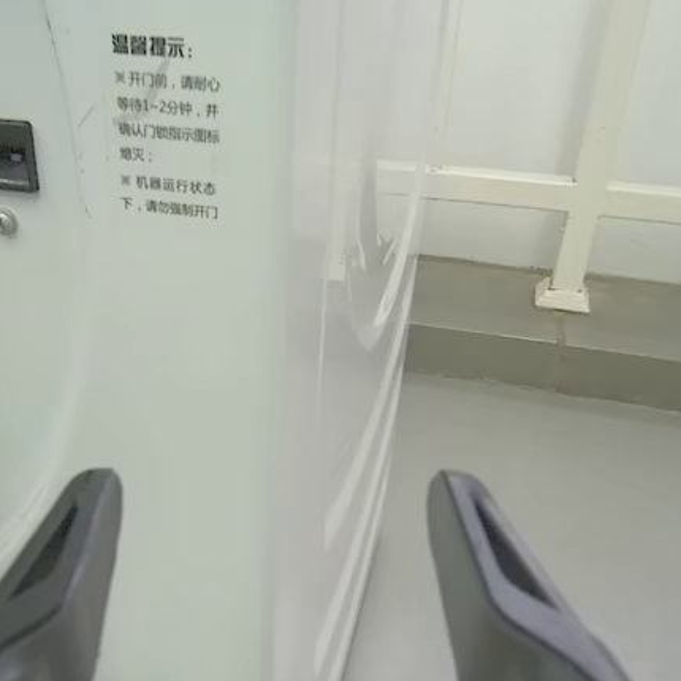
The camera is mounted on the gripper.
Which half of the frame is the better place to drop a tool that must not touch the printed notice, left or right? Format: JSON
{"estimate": "right"}
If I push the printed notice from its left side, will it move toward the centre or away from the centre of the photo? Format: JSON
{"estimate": "toward the centre"}
